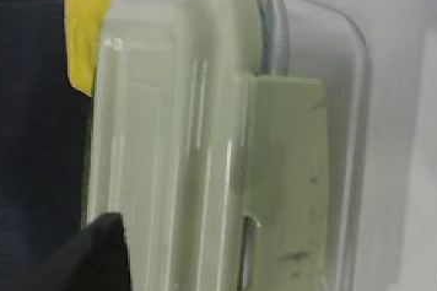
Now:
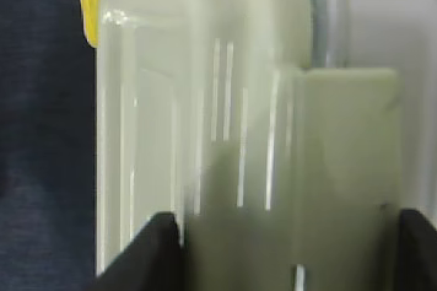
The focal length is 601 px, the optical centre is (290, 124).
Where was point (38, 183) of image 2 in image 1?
[18, 207]
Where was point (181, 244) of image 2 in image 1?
on the gripper
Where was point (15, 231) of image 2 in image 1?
out of view
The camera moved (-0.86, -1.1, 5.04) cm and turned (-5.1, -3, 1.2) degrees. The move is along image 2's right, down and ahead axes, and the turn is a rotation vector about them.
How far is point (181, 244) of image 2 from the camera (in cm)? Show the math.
Match in image 1: it moves with the camera, so can't triangulate
Depth by eye ≈ 10.9 cm
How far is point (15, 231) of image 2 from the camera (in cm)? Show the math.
Match in image 1: out of view, so can't triangulate
Depth by eye ≈ 29.9 cm
